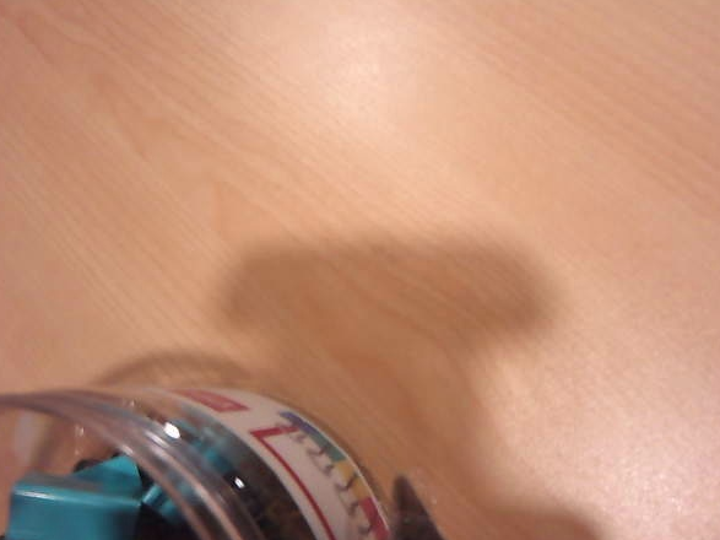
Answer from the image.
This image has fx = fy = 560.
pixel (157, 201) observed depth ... 16.8 centimeters
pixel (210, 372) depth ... 15.2 centimeters
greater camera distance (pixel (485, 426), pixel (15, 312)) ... pixel (15, 312)
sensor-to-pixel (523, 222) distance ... 13.7 centimeters
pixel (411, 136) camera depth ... 14.9 centimeters
